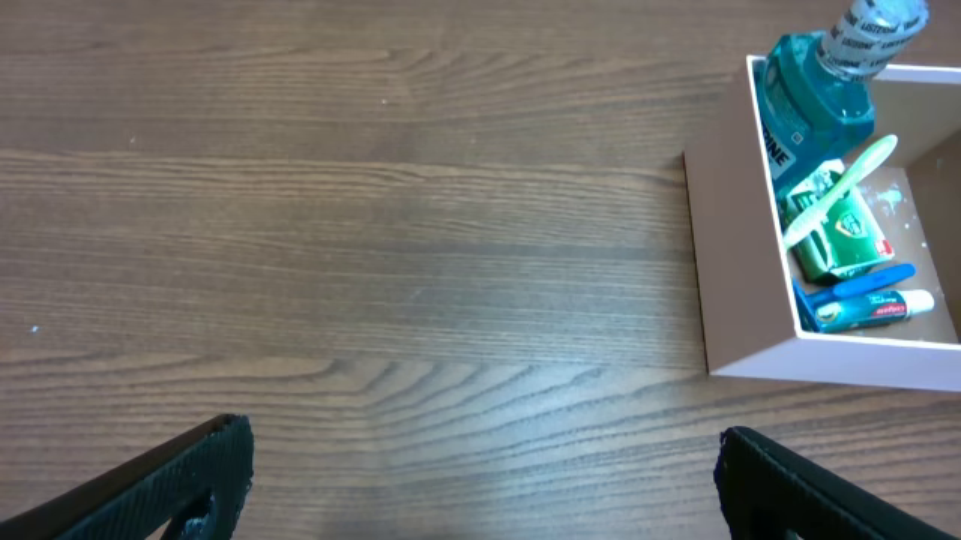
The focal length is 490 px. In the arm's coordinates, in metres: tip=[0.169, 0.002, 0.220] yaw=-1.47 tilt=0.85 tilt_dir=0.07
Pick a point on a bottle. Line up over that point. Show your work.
Bottle: pixel (822, 65)
Where the gripper would land: (468, 465)
Error right in the picture: about 0.181 m
Error up in the picture: about 0.193 m
Picture right, in the arm's axes = (cos(yaw), sin(yaw)) = (cos(-1.47), sin(-1.47)) = (0.101, -0.995)
Picture up, in the arm's axes = (-sin(yaw), cos(yaw)) = (0.995, 0.101)
Move = error right * picture right + error up * picture up = 0.181 * (0.101, -0.995) + 0.193 * (0.995, 0.101) = (0.210, -0.161) m
Goal = tip + move = (0.169, 0.002) + (0.210, -0.161) = (0.379, -0.159) m
Distance to move = sqrt(0.210^2 + (-0.161)^2) = 0.265 m
Lined up already (within 0.02 m)? 0.265 >= 0.02, so no
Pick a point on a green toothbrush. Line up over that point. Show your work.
Green toothbrush: pixel (879, 150)
Where the gripper would land: (468, 465)
Error right in the picture: about 0.294 m
Error up in the picture: about 0.212 m
Picture right, in the arm's axes = (cos(yaw), sin(yaw)) = (cos(-1.47), sin(-1.47)) = (0.101, -0.995)
Picture up, in the arm's axes = (-sin(yaw), cos(yaw)) = (0.995, 0.101)
Move = error right * picture right + error up * picture up = 0.294 * (0.101, -0.995) + 0.212 * (0.995, 0.101) = (0.241, -0.271) m
Goal = tip + move = (0.169, 0.002) + (0.241, -0.271) = (0.410, -0.269) m
Distance to move = sqrt(0.241^2 + (-0.271)^2) = 0.363 m
Lined up already (within 0.02 m)? 0.363 >= 0.02, so no
